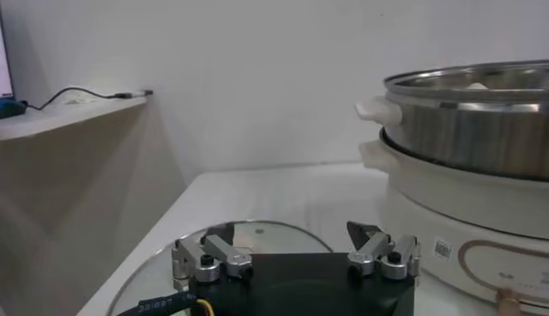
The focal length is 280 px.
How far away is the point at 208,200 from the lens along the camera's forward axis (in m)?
0.579

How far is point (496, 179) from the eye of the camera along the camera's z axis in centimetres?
23.6

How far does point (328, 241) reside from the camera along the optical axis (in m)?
0.413

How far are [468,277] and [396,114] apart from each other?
18.3 cm

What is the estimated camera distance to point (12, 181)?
30.12 inches

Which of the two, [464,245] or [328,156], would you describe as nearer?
[464,245]

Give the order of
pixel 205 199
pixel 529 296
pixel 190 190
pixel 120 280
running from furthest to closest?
1. pixel 190 190
2. pixel 205 199
3. pixel 120 280
4. pixel 529 296

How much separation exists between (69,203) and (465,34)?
1.061m

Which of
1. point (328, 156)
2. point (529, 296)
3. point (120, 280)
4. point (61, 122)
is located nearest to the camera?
point (529, 296)

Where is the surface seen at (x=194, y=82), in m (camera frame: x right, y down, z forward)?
(-0.194, -0.181, 0.656)

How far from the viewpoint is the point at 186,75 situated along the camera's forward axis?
25.71 inches

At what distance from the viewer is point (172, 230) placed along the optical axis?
0.482 meters

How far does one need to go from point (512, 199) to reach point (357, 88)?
44.2 centimetres

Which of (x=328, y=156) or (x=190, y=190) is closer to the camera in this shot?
(x=190, y=190)

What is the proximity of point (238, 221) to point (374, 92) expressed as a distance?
1.359 feet

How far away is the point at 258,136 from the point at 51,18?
53.8 centimetres

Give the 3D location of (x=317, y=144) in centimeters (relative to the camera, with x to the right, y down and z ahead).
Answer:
(9.9, -3.9, 68.6)

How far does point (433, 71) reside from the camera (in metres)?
0.433

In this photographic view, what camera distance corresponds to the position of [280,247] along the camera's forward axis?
404 millimetres

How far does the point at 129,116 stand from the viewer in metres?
0.692

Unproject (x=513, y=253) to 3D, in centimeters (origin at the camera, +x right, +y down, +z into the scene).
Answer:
(21.3, 8.4, 25.2)

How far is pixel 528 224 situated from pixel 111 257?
3.132 feet

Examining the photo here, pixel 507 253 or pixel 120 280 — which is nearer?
pixel 507 253
